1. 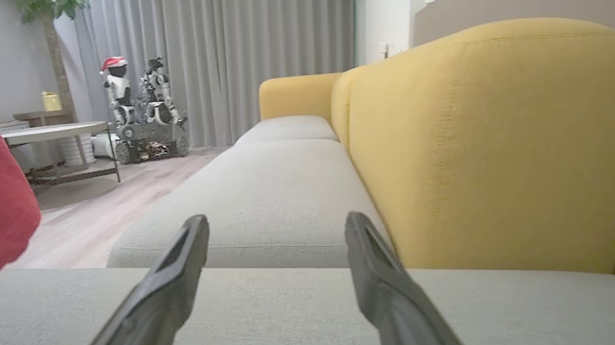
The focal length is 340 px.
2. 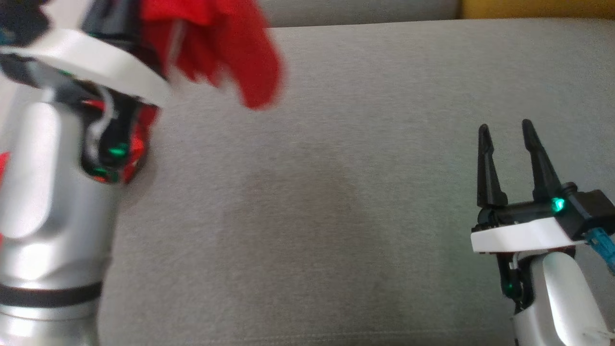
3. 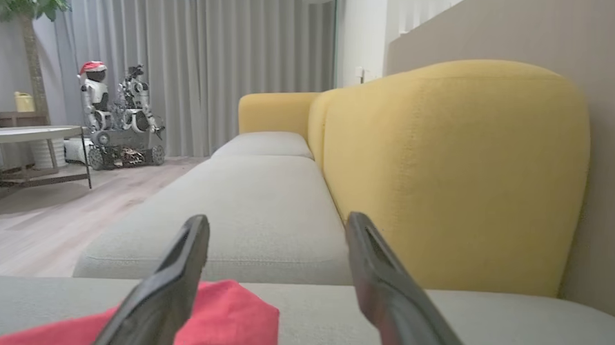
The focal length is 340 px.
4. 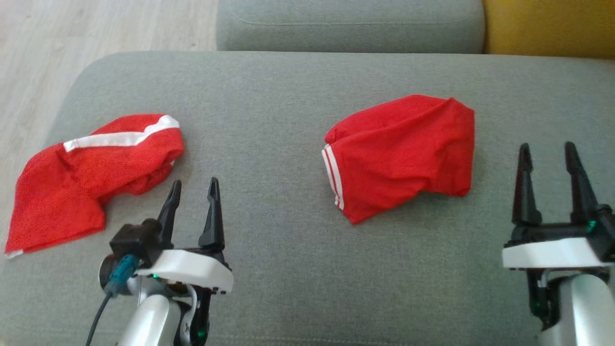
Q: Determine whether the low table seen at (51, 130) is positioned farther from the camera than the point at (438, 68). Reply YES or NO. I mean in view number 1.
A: YES.
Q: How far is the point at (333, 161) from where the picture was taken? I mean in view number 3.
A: 1.23 metres.
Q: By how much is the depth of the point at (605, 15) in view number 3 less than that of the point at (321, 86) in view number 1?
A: 2.22 metres.
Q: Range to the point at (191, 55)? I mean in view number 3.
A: 3.56 metres.
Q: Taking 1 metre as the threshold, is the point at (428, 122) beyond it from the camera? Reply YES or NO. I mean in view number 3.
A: NO.
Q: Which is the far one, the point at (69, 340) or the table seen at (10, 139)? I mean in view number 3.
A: The table seen at (10, 139).
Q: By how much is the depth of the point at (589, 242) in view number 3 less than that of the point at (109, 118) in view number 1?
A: 3.10 metres.
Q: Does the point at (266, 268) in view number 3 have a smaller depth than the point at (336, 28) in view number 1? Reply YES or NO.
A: YES.
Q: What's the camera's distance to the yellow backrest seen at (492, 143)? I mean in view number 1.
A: 0.49 metres.
